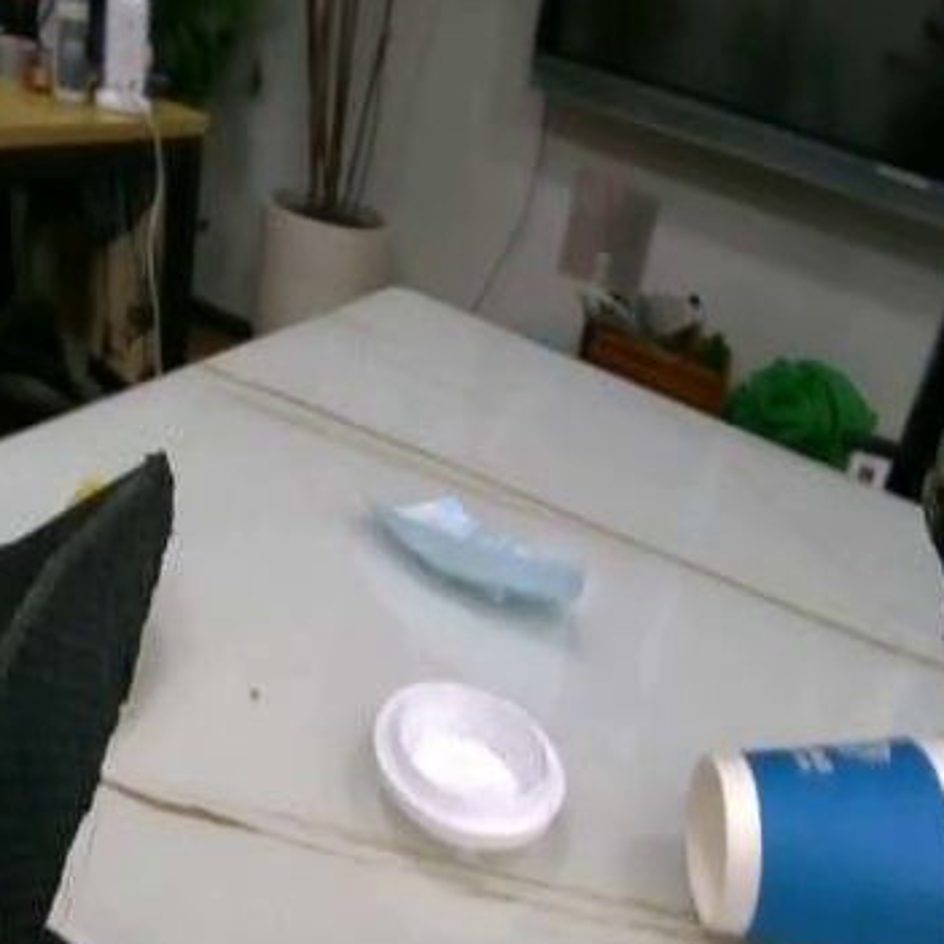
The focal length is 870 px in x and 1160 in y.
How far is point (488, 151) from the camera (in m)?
2.65
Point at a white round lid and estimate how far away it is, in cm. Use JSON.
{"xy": [472, 765], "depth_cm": 43.4}
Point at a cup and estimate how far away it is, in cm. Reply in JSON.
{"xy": [848, 856], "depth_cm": 36.4}
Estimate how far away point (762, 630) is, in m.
0.62
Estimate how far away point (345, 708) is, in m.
0.45
